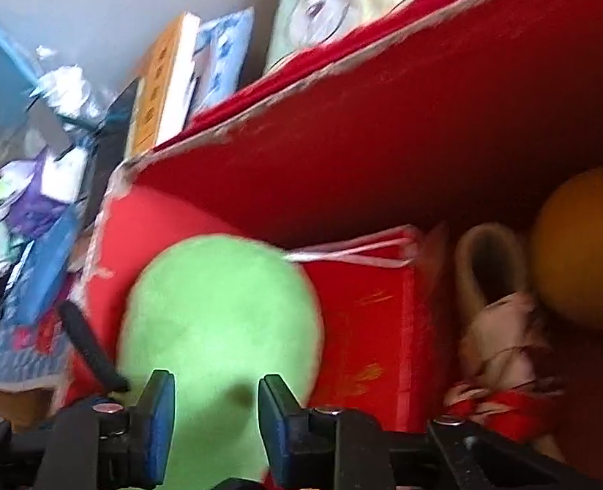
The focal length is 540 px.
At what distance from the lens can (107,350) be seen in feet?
0.730

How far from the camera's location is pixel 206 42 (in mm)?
563

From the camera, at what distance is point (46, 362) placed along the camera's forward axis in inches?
22.80

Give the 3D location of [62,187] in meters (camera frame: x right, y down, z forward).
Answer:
(-0.337, -0.083, 0.722)

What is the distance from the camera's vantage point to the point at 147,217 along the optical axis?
9.80 inches

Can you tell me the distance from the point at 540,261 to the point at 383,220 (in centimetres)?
8.4

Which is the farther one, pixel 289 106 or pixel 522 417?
pixel 289 106

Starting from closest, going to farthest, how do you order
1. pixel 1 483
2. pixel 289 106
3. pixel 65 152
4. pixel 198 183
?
1. pixel 1 483
2. pixel 289 106
3. pixel 198 183
4. pixel 65 152

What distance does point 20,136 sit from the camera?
0.774 metres

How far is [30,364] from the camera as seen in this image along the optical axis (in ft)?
2.021

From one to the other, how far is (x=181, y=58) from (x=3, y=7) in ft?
1.240

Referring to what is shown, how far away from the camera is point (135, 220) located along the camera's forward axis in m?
0.245

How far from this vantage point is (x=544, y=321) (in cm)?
18.0

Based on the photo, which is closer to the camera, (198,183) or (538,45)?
(538,45)

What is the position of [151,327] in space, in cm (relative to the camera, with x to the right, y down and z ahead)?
(-5.0, 2.8, 17.7)

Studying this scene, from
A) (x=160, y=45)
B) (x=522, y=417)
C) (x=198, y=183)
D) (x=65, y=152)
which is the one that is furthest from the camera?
(x=65, y=152)

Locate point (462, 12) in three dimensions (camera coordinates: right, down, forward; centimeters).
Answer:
(4.5, -6.2, 13.5)

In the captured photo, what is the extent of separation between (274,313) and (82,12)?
26.82 inches

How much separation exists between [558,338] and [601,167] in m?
0.062

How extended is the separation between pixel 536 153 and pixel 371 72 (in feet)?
0.221

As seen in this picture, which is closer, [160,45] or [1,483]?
[1,483]

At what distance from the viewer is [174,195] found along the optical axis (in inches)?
10.16

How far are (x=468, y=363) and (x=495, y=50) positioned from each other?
102 mm
